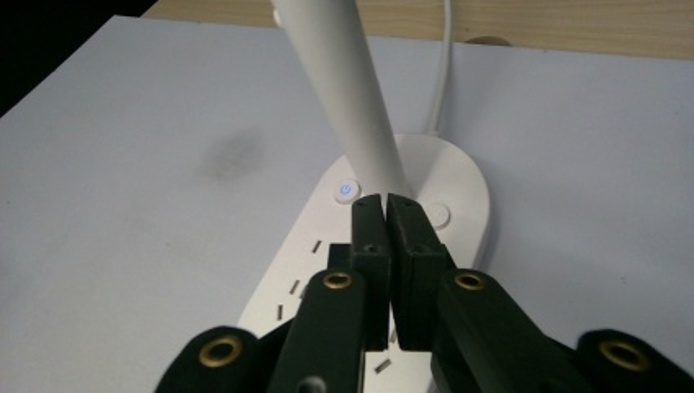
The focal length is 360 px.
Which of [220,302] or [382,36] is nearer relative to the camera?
[220,302]

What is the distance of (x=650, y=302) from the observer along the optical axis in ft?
0.525

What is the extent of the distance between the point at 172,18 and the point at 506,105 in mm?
460

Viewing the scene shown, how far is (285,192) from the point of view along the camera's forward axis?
0.834 ft

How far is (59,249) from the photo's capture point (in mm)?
298

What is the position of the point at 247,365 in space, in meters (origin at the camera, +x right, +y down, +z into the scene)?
(-0.015, 0.025, 0.052)

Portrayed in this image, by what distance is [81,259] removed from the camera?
0.284 meters

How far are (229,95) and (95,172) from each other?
0.149 metres

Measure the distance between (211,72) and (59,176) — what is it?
0.185 meters

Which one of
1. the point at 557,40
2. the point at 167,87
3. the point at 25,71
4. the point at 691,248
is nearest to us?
the point at 691,248

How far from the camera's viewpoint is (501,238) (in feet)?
0.641

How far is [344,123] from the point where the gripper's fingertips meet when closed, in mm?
37

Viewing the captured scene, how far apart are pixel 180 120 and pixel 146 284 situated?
163 mm

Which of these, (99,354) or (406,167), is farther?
(99,354)

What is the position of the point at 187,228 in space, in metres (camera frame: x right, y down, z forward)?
(-0.119, 0.024, 0.265)

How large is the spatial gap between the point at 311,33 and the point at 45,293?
31.1 centimetres

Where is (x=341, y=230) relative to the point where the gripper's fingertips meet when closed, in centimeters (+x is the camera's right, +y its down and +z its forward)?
(-1.2, 1.2, 7.9)

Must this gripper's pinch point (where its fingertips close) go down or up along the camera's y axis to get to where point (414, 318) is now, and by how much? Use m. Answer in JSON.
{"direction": "down", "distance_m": 0.020}

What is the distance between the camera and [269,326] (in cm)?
17.6

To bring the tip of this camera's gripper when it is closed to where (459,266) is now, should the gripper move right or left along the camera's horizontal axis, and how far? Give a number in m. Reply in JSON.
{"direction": "right", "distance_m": 0.044}

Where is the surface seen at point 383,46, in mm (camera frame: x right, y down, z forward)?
(32, -129, 307)

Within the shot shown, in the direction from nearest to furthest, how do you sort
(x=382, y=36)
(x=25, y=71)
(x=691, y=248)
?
(x=691, y=248) < (x=382, y=36) < (x=25, y=71)

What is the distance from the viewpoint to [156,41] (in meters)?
0.441

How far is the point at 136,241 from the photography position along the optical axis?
0.276 metres

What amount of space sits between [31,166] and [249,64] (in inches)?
10.39

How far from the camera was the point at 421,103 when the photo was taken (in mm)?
261
